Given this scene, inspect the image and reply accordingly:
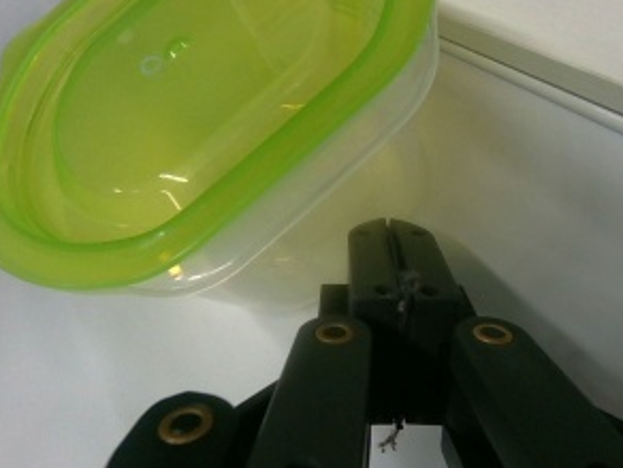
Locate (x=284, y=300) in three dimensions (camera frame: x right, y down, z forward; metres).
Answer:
(-0.006, 0.016, 0.116)

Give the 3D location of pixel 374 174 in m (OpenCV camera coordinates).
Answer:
(0.018, -0.017, 0.130)

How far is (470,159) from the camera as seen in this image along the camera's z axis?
12.5 cm

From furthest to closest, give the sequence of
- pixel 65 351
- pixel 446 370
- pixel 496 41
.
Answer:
pixel 65 351
pixel 496 41
pixel 446 370

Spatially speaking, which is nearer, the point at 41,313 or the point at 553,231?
the point at 553,231

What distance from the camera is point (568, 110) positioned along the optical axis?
120 mm

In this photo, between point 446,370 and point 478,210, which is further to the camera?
point 478,210

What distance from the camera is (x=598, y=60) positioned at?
0.107m

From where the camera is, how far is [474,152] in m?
0.126

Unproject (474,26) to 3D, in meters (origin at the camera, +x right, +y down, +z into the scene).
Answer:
(0.047, -0.060, 0.131)

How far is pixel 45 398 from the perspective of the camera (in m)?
0.149

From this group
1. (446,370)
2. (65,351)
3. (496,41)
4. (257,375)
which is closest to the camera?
(446,370)

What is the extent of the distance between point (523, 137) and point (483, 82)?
2.5 centimetres

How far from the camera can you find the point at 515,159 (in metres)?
0.120

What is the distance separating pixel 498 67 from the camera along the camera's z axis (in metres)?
0.133

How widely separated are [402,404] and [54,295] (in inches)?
5.58

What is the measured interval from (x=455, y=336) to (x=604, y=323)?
4.6cm

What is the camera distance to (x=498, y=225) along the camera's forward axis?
113mm

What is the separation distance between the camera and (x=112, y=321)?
0.153 metres

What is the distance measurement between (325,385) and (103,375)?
10.8 cm

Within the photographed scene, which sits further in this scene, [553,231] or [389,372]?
[553,231]

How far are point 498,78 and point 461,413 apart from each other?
10.3 centimetres

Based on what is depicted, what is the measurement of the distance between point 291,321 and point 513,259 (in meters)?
0.055
